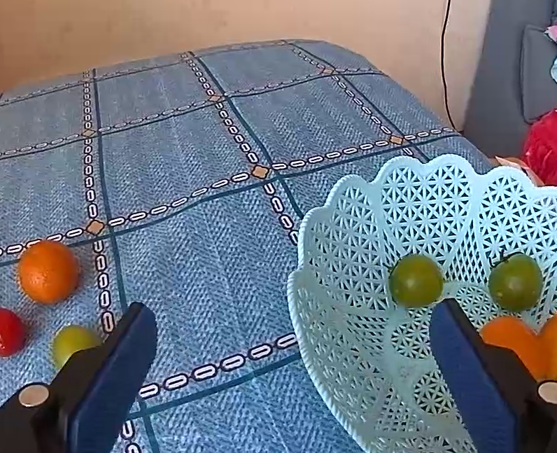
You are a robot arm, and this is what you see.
Prompt: Between the cloth-covered table at (193, 150) and the light blue lattice basket at (445, 206), which is further from where the shot was taken?
Response: the cloth-covered table

Prompt: From the camera's viewpoint, is point (370, 305) closer in than point (115, 59)? (Y/N)
Response: Y

Prompt: How far is the cloth-covered table at (193, 150) located from the light blue lattice basket at (445, 206) (m)? Roughly is fine.
Response: 0.20 metres

Prompt: how far is point (115, 381) from point (276, 152) in real life
Use m. Roughly is fine.
Response: 0.27 metres

Prompt: When you look at this photo, can you tell me which of the two, point (60, 283) or point (115, 381), is positioned farther away from the camera that took it?
Response: point (60, 283)

Prompt: Find the distance between point (133, 330) and the camera. Use m. Roughly is fine.
Response: 0.10 metres

Prompt: Identify whichever of point (276, 152) and point (438, 379) lies farther from the camera.
Response: point (276, 152)

